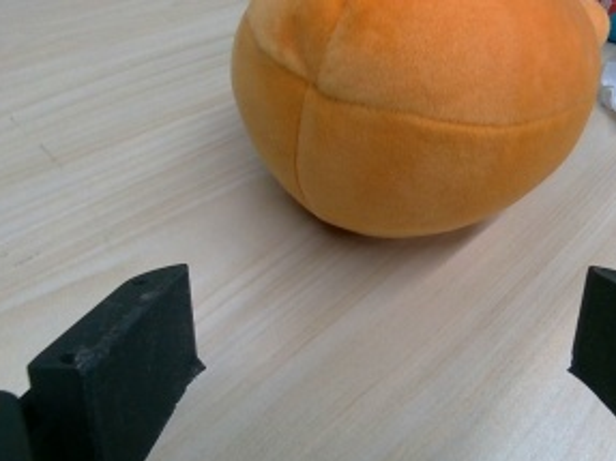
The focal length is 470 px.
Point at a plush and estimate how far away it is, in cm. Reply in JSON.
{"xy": [415, 106], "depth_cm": 11.6}
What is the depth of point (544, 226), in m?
0.208
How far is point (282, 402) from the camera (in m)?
0.144
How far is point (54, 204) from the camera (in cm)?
18.1
